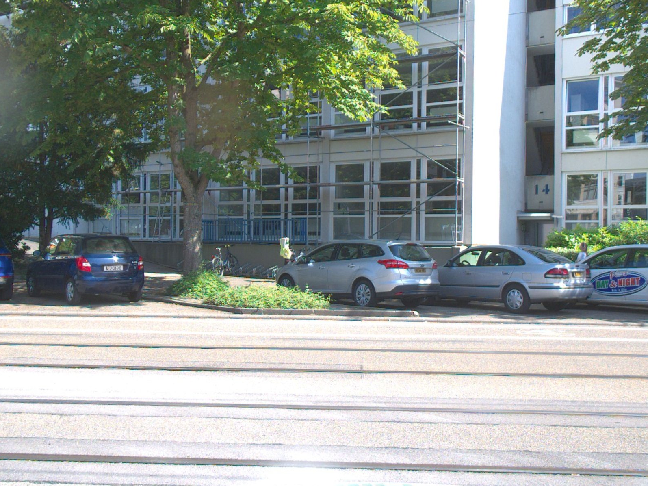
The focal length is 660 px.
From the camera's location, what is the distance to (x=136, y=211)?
1173 inches

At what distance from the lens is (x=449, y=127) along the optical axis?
2263cm

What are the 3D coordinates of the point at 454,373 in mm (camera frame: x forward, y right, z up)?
(7074, 1410, -1339)

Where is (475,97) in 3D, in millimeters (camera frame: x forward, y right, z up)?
(22204, 5153, 4691)

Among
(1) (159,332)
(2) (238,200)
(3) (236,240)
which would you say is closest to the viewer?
(1) (159,332)

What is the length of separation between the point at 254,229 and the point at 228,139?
1070cm

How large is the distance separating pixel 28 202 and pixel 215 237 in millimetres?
8913

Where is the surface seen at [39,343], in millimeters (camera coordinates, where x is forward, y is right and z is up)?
(9082, -3936, -1316)

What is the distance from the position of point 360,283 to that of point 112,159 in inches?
387

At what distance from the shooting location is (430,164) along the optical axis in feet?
84.5

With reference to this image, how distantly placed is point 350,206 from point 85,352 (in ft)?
60.9

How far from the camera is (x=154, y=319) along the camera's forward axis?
491 inches

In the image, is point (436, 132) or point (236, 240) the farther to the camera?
point (236, 240)

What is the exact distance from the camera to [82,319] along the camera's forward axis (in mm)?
12352

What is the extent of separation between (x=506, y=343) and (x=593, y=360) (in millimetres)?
1467

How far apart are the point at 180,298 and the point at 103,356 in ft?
22.5

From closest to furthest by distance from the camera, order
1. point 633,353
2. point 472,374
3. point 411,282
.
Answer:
point 472,374
point 633,353
point 411,282

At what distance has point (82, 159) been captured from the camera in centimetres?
1929

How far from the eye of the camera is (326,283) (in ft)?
49.7

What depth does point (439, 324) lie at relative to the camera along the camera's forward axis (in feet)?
38.5

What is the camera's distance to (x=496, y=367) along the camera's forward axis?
24.5 feet

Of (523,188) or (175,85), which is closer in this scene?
(175,85)

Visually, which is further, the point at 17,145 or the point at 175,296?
the point at 17,145
